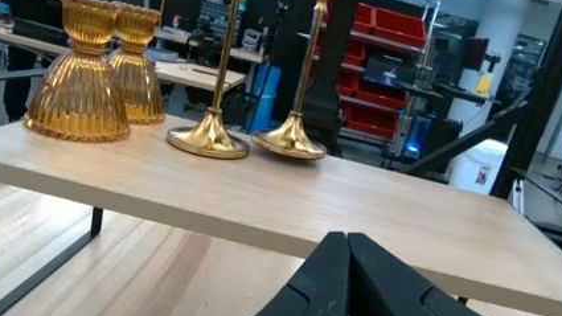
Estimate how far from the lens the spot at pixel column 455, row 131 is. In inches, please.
141.0 inches
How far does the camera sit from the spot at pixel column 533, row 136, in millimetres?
689 millimetres
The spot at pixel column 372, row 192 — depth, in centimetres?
33.4 centimetres
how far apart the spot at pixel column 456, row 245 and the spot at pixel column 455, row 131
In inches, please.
141.8 inches
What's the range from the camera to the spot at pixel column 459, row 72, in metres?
3.800 metres
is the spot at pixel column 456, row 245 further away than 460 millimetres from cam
Nope
